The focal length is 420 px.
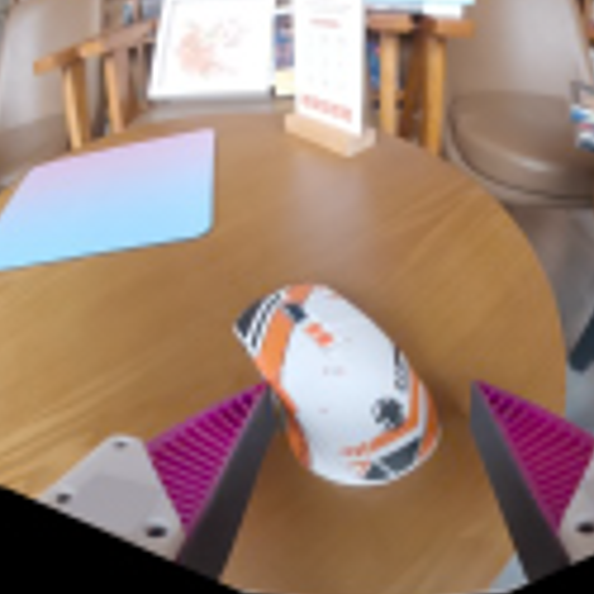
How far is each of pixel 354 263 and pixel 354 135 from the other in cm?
17.4

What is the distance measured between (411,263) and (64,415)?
0.820ft

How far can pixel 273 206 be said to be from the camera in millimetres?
340

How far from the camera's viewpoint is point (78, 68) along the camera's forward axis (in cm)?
69.9

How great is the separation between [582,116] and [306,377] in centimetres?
46.5

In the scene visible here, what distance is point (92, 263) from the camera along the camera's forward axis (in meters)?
0.304

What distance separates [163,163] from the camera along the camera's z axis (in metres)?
0.409

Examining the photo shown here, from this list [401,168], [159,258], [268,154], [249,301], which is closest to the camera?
[249,301]

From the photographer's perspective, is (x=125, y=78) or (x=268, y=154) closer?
(x=268, y=154)

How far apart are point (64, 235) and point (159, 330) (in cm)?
16.3

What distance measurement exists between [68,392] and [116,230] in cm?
15.7

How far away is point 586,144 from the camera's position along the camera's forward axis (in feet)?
1.247

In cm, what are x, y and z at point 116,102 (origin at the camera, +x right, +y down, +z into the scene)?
(-41.1, -39.3, 76.7)

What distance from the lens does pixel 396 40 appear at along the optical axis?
622 millimetres

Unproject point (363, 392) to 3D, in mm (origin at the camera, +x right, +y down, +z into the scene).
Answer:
(25, 39, 164)

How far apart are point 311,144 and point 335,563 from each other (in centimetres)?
38.0

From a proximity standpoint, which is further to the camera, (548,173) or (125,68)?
(125,68)

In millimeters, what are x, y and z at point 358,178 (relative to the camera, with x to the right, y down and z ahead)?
(54, -107, 361)

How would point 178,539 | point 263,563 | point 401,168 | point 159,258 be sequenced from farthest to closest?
point 401,168 → point 159,258 → point 263,563 → point 178,539

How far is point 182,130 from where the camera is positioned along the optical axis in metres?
0.471

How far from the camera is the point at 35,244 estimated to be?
0.324 meters

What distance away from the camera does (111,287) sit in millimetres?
284

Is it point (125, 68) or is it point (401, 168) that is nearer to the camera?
point (401, 168)
